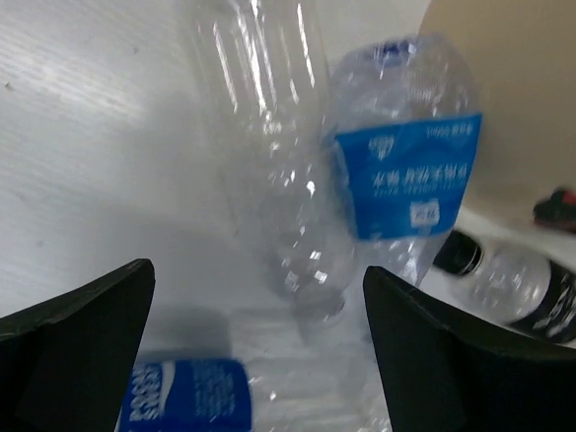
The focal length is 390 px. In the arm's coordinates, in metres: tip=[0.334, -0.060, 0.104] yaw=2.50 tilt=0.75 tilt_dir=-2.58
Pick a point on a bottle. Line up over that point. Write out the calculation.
Bottle: at (507, 283)
Where the gripper would land: (215, 228)
Offset right in the picture ≈ 0.191 m
Offset up in the picture ≈ -0.041 m
Picture right, in the arm's axes = (cos(yaw), sin(yaw)) = (cos(2.50), sin(2.50)) = (-0.801, 0.598)
Picture up, in the arm's axes = (-sin(yaw), cos(yaw)) = (-0.598, -0.801)
Move = offset right × picture right + offset up × picture up = 0.191 × (-0.801, 0.598) + (-0.041) × (-0.598, -0.801) = (-0.128, 0.147) m
Target = tip + move = (0.334, -0.060) + (-0.128, 0.147) = (0.206, 0.087) m
Length of the move = √((-0.128)² + 0.147²) = 0.195 m
Lined up already (within 0.02 m)? 0.195 ≥ 0.02, so no
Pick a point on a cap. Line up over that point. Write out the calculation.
Cap: at (460, 256)
Where the gripper would land: (215, 228)
Offset right in the picture ≈ 0.161 m
Offset up in the picture ≈ -0.023 m
Picture right, in the arm's axes = (cos(yaw), sin(yaw)) = (cos(2.50), sin(2.50)) = (-0.801, 0.598)
Picture up, in the arm's axes = (-sin(yaw), cos(yaw)) = (-0.598, -0.801)
Move = offset right × picture right + offset up × picture up = 0.161 × (-0.801, 0.598) + (-0.023) × (-0.598, -0.801) = (-0.115, 0.115) m
Target = tip + move = (0.334, -0.060) + (-0.115, 0.115) = (0.219, 0.055) m
Length of the move = √((-0.115)² + 0.115²) = 0.163 m
Lined up already (within 0.02 m)? 0.163 ≥ 0.02, so no
